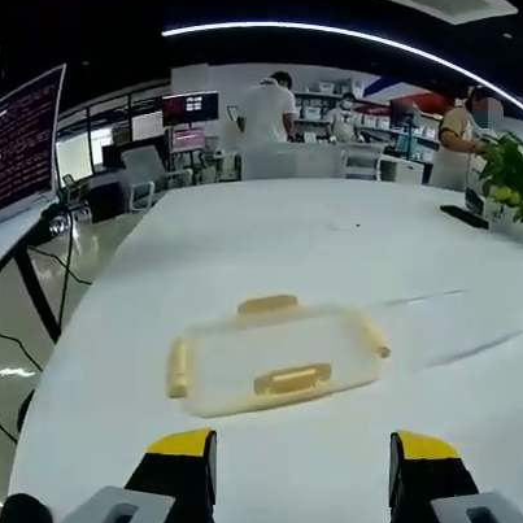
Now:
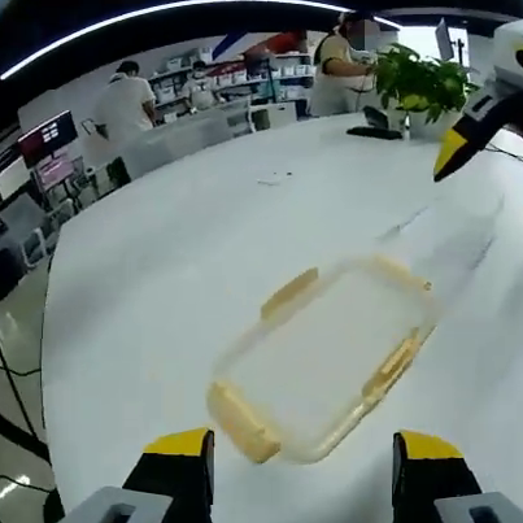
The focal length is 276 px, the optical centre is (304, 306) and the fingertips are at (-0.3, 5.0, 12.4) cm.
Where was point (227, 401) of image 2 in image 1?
[178, 349]
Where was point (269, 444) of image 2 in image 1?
[179, 385]
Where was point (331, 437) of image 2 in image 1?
[216, 408]
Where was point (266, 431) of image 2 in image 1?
[183, 376]
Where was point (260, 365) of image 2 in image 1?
[216, 344]
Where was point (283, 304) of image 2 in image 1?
[260, 312]
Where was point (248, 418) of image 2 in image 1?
[181, 363]
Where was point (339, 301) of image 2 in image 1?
[303, 331]
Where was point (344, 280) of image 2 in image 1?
[321, 319]
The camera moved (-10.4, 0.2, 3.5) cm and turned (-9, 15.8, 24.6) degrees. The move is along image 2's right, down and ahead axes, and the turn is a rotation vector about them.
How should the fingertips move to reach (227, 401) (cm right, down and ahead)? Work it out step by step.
In image 1: (178, 349)
Lens distortion: large, but it has little effect on this depth
With the camera's turn undone = (178, 349) rotated by (9, -15.8, -24.6) degrees = (105, 383)
Parallax in x = 105 - 227 = -122 px
Pixels from centre = 105 - 304 = -199 px
Depth = (focal length × move right - pixels from centre × move ahead) / parallax = (276 × (-10.4) - (-199) × 3.5) / (-122) = (-2870.4 - (-696.5)) / (-122) = -2173.9 / (-122) = 17.8 cm
Right of the camera ≈ -5.3 cm
Down from the camera ≈ 6.6 cm
Offset = (right, down, depth) - fingertips = (-5.3, 6.6, 17.8) - (-0.3, 5.0, 12.4) = (-5.0, 1.6, 5.4) cm
Would closing now pinch that exact spot? no
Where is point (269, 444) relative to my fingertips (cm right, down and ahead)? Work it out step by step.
In image 1: (179, 385)
Lens distortion: large, but it has little effect on this depth
With the camera's turn undone = (179, 385) rotated by (9, -15.8, -24.6) degrees = (127, 416)
Parallax in x = 127 - 269 = -142 px
Pixels from centre = 127 - 304 = -177 px
Depth = (focal length × move right - pixels from centre × move ahead) / parallax = (276 × (-10.4) - (-177) × 3.5) / (-142) = (-2870.4 - (-619.5)) / (-142) = -2250.9 / (-142) = 15.9 cm
Right of the camera ≈ -2.2 cm
Down from the camera ≈ 8.8 cm
Offset = (right, down, depth) - fingertips = (-2.2, 8.8, 15.9) - (-0.3, 5.0, 12.4) = (-1.9, 3.8, 3.5) cm
Would closing now pinch that exact spot? no
